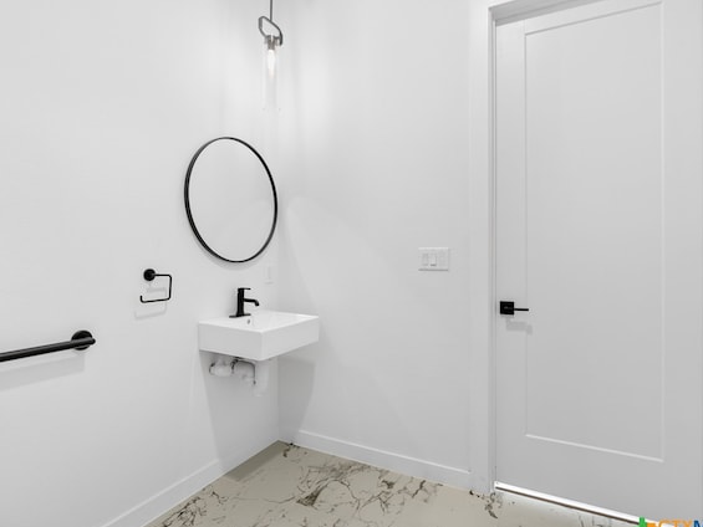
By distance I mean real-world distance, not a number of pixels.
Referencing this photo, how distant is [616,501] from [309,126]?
7.44 feet

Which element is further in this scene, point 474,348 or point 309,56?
point 309,56

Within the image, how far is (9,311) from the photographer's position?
1.28 m

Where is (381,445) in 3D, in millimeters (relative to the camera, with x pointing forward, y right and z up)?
(2191, 153, -936)

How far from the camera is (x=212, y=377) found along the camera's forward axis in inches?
79.8

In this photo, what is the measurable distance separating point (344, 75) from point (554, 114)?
1062mm

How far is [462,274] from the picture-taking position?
1960 mm

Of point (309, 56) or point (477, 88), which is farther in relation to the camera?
point (309, 56)

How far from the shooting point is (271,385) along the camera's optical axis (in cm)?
244

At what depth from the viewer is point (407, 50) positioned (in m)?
2.06

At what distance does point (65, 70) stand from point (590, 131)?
6.55ft

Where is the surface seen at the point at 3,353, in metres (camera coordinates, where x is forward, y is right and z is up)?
(1.24, -1.03, -0.27)

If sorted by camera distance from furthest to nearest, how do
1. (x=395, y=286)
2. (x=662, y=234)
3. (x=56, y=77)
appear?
(x=395, y=286)
(x=662, y=234)
(x=56, y=77)

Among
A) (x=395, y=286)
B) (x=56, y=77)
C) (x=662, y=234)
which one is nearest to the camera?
(x=56, y=77)

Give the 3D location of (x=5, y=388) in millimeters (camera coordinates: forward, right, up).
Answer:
(1277, -1046, -378)

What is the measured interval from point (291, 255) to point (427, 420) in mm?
1132

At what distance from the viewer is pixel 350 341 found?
226 centimetres

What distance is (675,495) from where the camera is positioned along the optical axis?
1.68 metres

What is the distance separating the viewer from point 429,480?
2.06m

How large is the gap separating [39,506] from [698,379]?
2375 mm

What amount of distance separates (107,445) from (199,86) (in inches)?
60.7

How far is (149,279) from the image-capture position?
170cm

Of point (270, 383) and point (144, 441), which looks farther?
point (270, 383)
